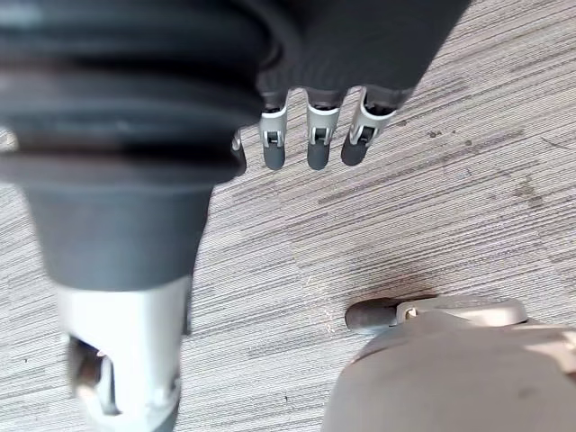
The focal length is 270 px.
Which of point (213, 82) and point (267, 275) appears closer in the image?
point (213, 82)

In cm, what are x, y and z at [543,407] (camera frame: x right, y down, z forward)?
(12.1, 8.4, 12.1)

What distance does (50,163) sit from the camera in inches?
1.91

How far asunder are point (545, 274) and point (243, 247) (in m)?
0.585

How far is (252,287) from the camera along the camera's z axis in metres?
0.633

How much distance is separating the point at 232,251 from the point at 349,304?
0.969ft

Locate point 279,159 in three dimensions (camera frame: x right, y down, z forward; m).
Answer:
(-0.001, -0.045, 0.184)

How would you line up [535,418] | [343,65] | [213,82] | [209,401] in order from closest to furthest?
[213,82]
[343,65]
[535,418]
[209,401]

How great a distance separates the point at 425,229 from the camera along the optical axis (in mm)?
535

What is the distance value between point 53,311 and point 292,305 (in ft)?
2.565

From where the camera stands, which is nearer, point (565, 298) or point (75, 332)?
point (75, 332)

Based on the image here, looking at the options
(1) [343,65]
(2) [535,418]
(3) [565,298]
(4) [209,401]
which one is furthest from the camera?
(4) [209,401]

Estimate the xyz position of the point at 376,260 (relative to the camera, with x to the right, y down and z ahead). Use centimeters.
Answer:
(19.7, 7.1, 55.6)

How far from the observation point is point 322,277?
1.920 ft

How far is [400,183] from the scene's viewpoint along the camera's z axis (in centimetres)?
55.6

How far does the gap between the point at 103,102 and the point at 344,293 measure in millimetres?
572

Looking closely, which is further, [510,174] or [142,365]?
[510,174]

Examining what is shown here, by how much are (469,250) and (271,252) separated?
0.394m

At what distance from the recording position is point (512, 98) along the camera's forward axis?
502 mm

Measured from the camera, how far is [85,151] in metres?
0.048

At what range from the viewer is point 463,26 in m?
0.551

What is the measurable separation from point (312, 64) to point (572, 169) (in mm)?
651

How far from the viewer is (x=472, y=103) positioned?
0.523m
